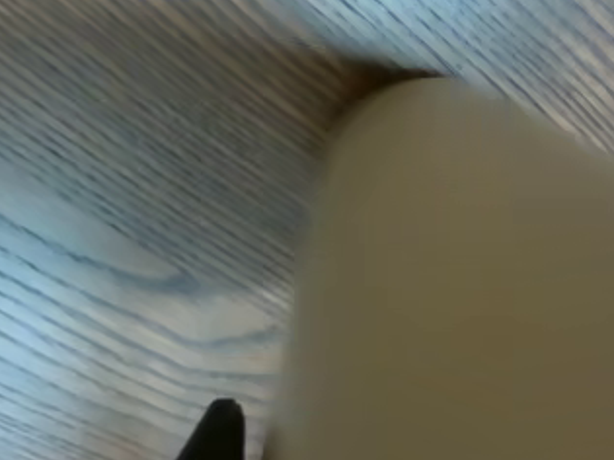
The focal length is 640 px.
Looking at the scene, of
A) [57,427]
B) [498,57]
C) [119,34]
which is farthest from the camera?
[57,427]

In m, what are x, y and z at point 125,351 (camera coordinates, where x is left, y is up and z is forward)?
(0.062, -0.042, 0.216)

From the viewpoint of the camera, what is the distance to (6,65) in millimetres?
170

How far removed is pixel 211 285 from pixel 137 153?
51 millimetres

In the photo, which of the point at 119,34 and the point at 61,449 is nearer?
the point at 119,34

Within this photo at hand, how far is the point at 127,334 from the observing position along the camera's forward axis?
0.213 metres

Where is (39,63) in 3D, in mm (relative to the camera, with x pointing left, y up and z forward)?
(75, 47, 172)

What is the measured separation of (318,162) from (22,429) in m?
0.142

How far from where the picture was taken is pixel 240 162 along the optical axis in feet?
0.638

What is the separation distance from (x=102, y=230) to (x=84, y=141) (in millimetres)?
30

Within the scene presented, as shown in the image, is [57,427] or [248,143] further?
[57,427]

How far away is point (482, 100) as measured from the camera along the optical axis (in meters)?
0.190

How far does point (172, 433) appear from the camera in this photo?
0.766 feet

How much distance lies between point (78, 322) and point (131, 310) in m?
0.018

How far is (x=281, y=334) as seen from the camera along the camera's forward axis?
22.4 cm

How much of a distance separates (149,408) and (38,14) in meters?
0.138

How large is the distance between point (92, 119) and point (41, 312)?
0.068m

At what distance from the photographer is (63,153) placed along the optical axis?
18.3cm

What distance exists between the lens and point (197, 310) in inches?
8.41

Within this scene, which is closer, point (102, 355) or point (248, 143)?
point (248, 143)

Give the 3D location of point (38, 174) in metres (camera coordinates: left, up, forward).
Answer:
(0.081, 0.017, 0.185)

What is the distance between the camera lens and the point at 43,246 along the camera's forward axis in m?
0.195

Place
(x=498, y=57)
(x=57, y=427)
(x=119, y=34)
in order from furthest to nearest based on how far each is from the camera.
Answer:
(x=57, y=427) > (x=498, y=57) > (x=119, y=34)
